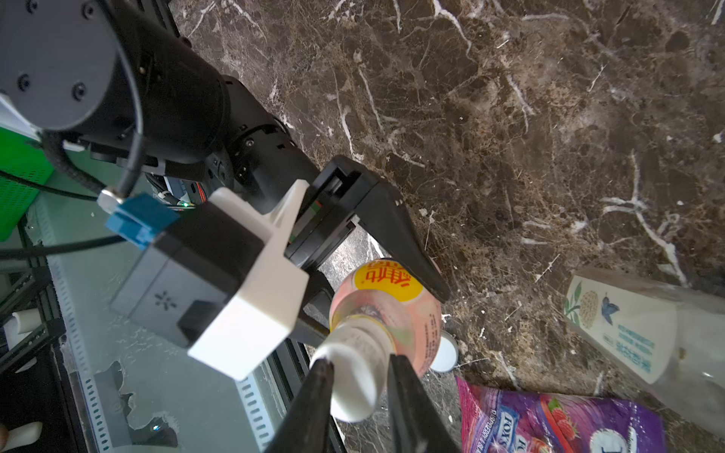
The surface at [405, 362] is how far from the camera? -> 88 mm or so.
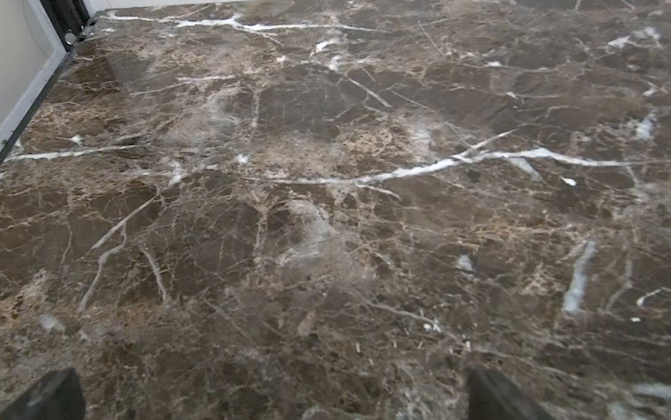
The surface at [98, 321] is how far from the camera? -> 188 mm or so.
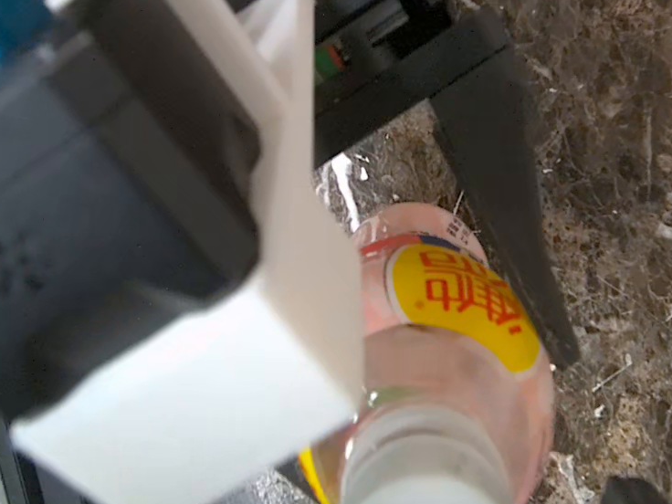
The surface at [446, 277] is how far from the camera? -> 136 mm or so.
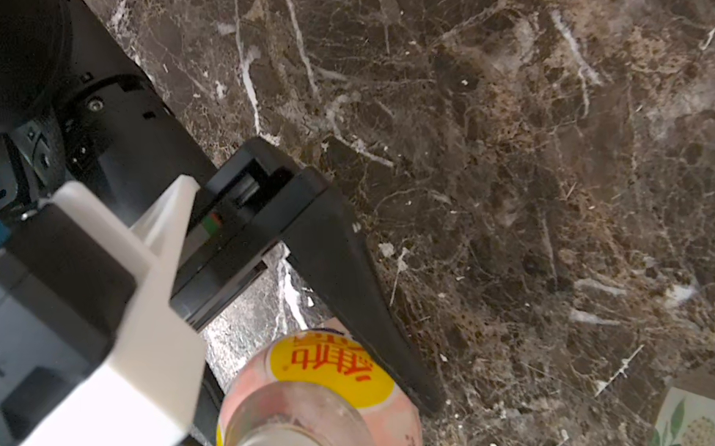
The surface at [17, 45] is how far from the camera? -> 124 mm or so.
